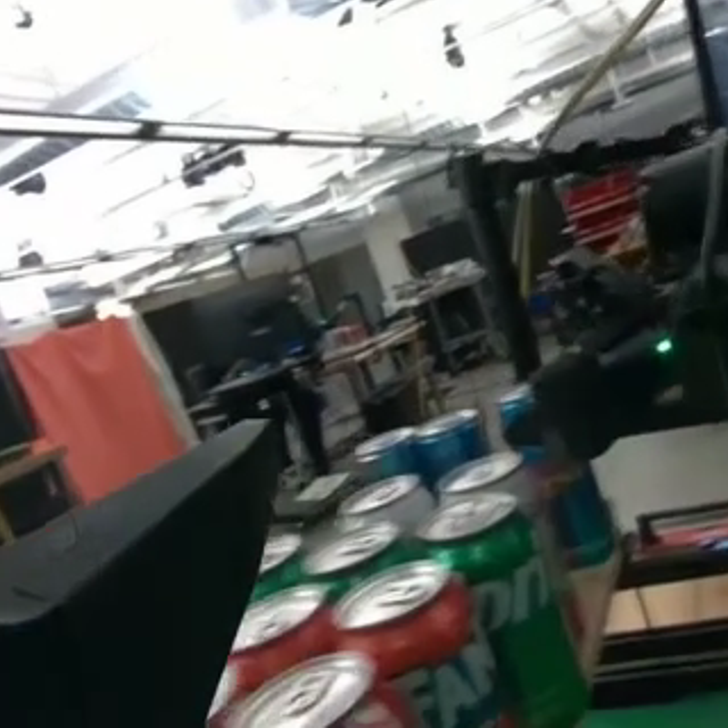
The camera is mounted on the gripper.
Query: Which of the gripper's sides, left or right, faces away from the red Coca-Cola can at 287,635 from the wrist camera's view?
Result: right
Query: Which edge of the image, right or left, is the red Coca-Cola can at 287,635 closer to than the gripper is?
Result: left
